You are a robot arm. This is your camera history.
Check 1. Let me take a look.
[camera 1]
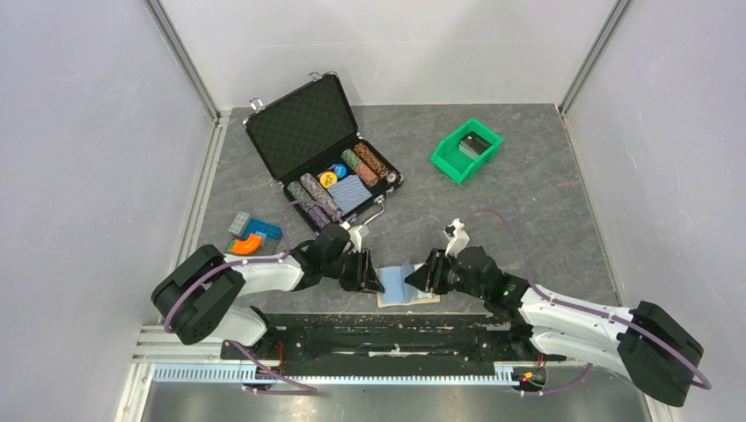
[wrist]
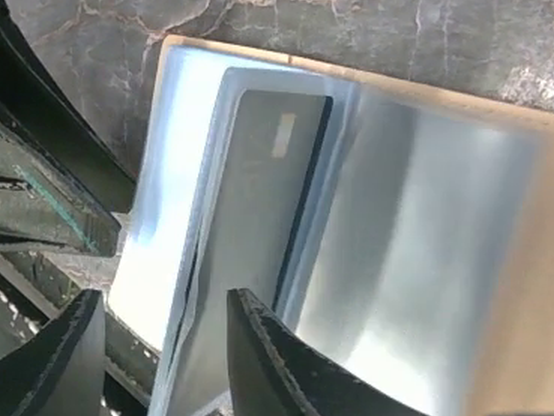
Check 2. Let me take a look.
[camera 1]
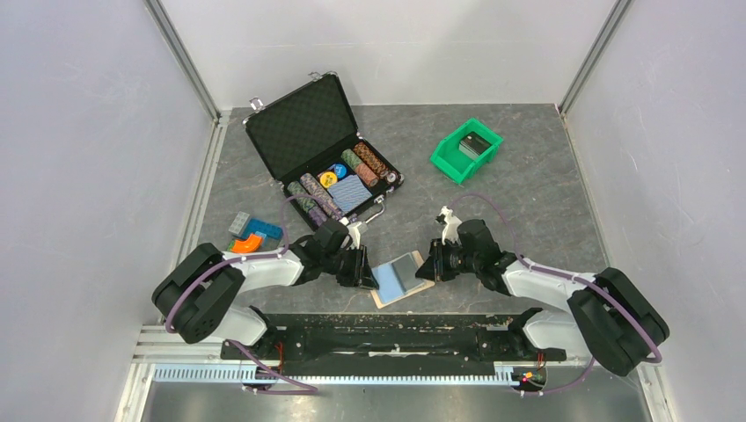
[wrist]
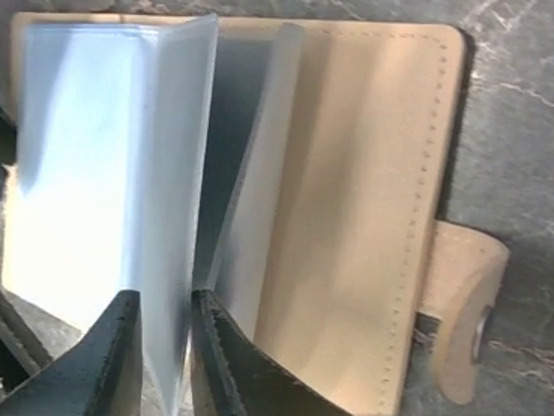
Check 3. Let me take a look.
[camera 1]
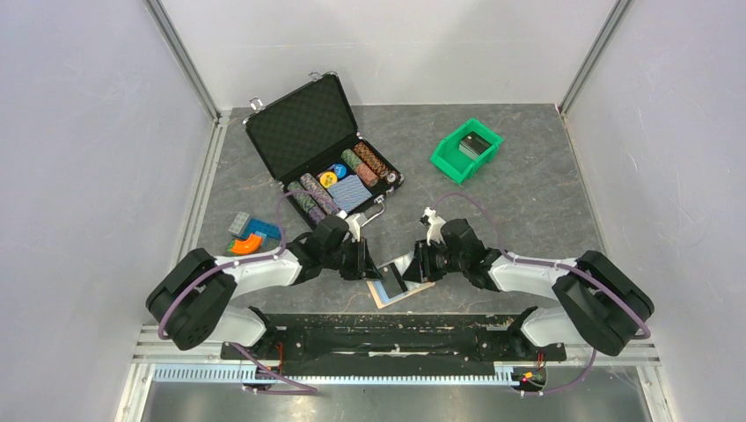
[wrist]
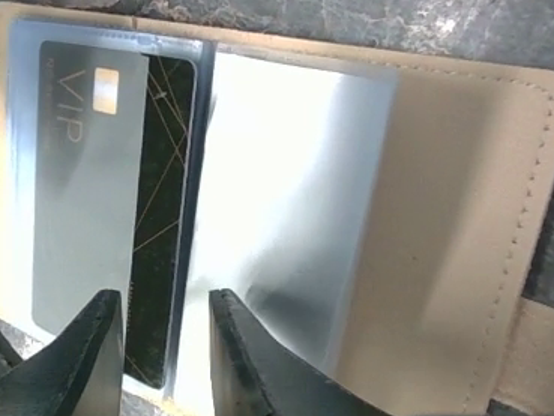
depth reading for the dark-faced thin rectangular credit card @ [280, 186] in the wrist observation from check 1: 179 mm.
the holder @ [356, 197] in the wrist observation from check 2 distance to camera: 158 mm.
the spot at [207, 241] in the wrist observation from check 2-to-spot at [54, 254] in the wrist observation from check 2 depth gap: 50 mm.
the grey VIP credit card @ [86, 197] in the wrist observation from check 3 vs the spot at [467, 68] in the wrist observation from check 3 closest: The spot at [467, 68] in the wrist observation from check 3.
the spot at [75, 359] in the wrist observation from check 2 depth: 95 mm.
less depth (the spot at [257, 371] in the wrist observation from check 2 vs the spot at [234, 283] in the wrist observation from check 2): The spot at [257, 371] in the wrist observation from check 2.
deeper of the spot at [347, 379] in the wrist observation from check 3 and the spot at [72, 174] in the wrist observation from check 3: The spot at [72, 174] in the wrist observation from check 3.
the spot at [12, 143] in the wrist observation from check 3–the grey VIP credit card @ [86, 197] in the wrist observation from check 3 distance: 36 mm.
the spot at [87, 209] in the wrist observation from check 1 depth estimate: 196 mm.
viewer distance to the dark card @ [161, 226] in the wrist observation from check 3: 162 mm.
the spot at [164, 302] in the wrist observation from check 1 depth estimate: 230 mm.
